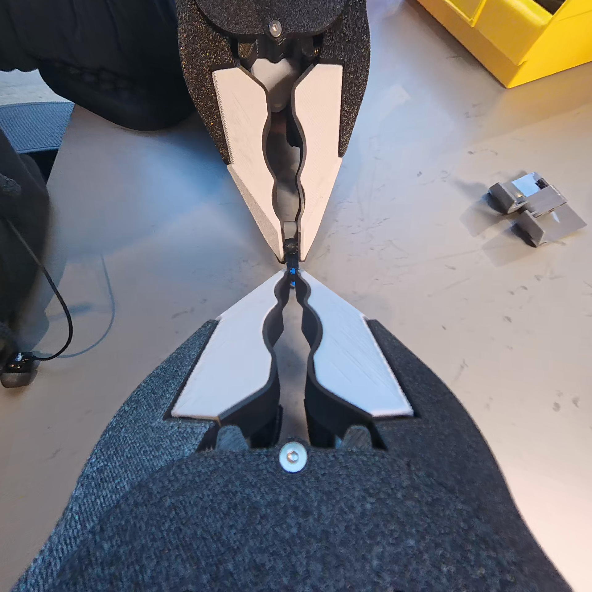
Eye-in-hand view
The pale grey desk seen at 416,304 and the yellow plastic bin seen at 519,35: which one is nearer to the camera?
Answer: The pale grey desk
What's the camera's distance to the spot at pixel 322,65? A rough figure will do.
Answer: 12 centimeters
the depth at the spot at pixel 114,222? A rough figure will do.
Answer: 20 centimeters
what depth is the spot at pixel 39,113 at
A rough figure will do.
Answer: 33 centimeters
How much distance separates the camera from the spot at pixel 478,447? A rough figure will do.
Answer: 6 centimeters
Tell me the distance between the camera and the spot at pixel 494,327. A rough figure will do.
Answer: 16 centimeters
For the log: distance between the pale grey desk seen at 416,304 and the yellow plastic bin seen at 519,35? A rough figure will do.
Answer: 23 centimeters
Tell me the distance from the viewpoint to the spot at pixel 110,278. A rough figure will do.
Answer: 18 centimeters
